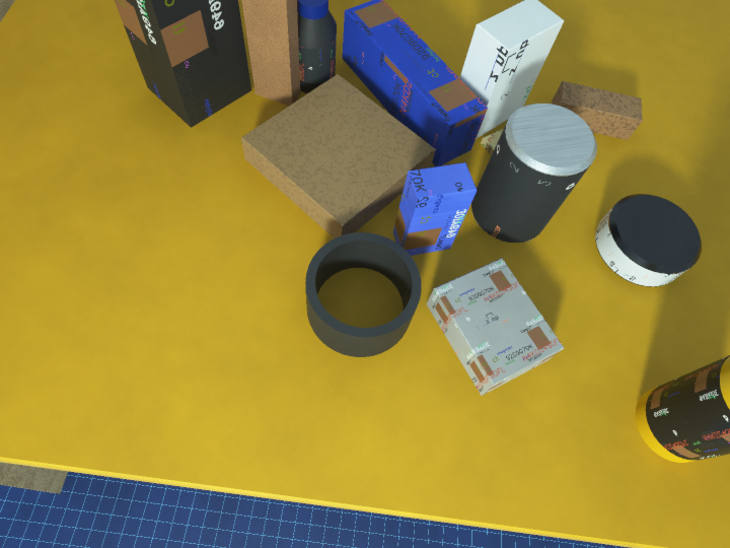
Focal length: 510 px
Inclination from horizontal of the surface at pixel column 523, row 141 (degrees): 1°
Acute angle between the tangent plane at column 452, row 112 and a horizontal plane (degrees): 0°
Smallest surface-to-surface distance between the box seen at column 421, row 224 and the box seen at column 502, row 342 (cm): 4 cm
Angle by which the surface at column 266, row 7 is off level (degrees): 90°
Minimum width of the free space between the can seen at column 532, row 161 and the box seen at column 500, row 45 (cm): 6 cm
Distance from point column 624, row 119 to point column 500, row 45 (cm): 18 cm
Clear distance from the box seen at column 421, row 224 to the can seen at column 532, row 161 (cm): 3 cm
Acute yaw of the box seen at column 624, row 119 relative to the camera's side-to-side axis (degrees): 13°
